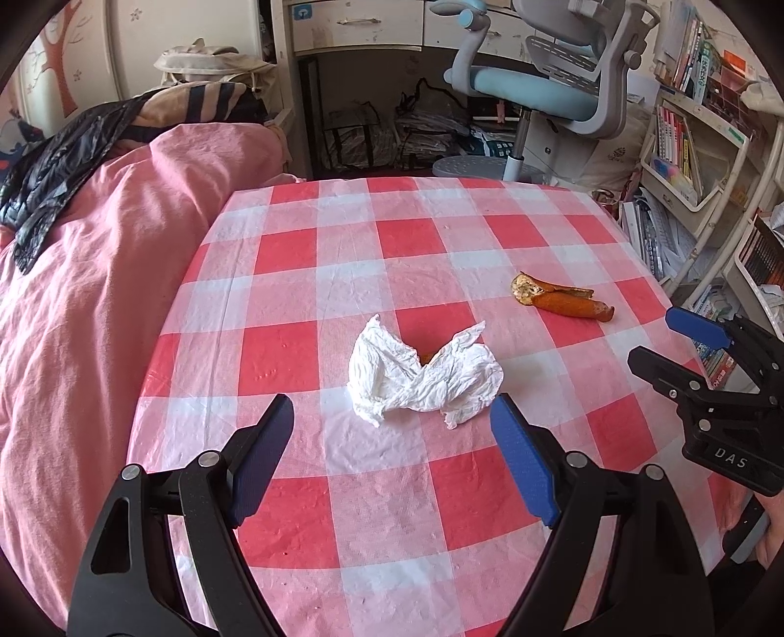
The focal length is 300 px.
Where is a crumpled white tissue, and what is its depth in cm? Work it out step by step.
Position in the image: (424, 375)
Endpoints: (348, 369), (503, 379)
Apparent size = sqrt((503 - 348)**2 + (379 - 369)**2) = 155 px
True size ~ 8.9 cm
Distance = focal length * true size / apparent size = 300 * 8.9 / 155 = 17.2 cm
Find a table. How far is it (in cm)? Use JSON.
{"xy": [441, 539], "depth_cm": 12.6}
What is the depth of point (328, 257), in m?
0.251
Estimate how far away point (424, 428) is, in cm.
16.7
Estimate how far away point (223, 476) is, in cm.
6.6
